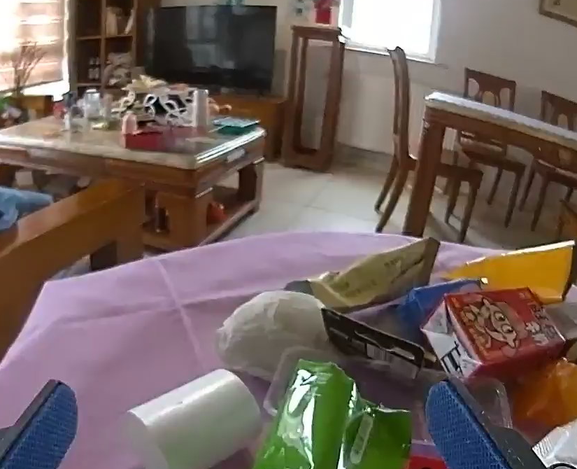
From the camera's viewpoint, is pixel column 294, row 96 closer in than pixel column 406, row 327? Reply YES or NO. NO
From this vantage point, how far off is pixel column 40, row 37? ~3.22m
Along the viewing direction, how far away is pixel column 240, row 299? ~0.33m
Which is closer to where the photo was taken from, pixel column 339, row 295 or pixel column 51, row 153? Pixel column 339, row 295
Say the depth of pixel column 252, row 57. ~3.25m
